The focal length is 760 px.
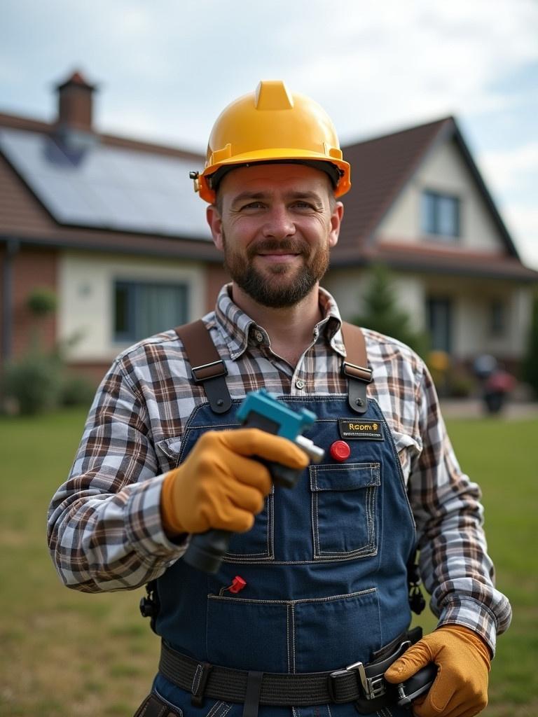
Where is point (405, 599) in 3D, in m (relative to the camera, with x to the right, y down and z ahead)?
(0.38, 0.67, 2.12)

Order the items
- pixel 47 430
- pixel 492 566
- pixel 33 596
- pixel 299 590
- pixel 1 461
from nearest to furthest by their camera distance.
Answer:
pixel 299 590 < pixel 492 566 < pixel 33 596 < pixel 1 461 < pixel 47 430

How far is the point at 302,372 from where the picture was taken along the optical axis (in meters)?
2.16

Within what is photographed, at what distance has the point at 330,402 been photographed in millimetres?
2055

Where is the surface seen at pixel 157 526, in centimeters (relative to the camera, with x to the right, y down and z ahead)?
(-23, 35, 161)

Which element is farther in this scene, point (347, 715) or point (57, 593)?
point (57, 593)

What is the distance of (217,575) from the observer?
1887mm

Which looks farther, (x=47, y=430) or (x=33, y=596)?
(x=47, y=430)

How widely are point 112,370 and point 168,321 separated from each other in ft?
47.2

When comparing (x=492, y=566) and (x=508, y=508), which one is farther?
(x=508, y=508)

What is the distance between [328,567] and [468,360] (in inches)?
759

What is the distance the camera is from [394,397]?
7.36 ft

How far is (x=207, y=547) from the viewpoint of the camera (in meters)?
1.51

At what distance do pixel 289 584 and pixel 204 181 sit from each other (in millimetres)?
1225

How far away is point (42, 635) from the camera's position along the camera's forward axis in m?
4.38

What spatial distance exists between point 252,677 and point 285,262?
108 cm

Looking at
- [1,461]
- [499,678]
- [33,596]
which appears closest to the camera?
[499,678]

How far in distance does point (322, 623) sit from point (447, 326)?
1944 cm

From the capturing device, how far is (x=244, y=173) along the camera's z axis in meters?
2.16

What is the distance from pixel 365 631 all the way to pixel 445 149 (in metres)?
19.2

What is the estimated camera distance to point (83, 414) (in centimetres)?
1367

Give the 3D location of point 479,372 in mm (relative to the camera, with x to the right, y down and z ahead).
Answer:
(4360, 297, 15805)

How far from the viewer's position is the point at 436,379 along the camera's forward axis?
17781mm
